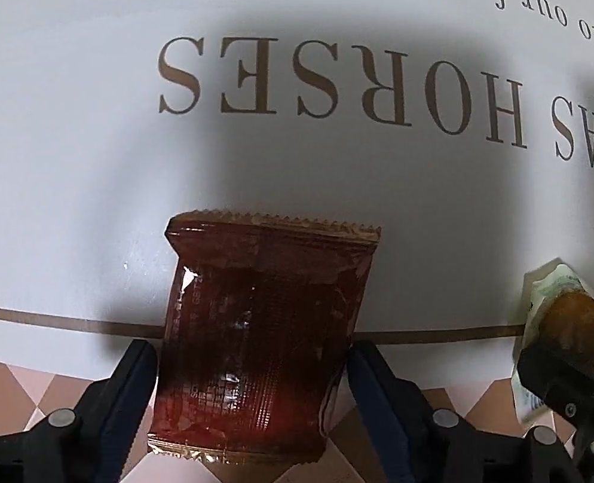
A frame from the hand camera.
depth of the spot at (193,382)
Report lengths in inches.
4.4in from the camera.

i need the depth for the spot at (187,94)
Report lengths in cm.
Close to 10.8cm.

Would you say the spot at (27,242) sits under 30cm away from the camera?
Yep.

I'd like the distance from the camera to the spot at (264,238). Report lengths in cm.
Depth: 11.1cm.

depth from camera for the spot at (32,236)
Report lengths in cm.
Approximately 10.6cm.

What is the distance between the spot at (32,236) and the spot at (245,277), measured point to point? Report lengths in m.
Approximately 0.079m.

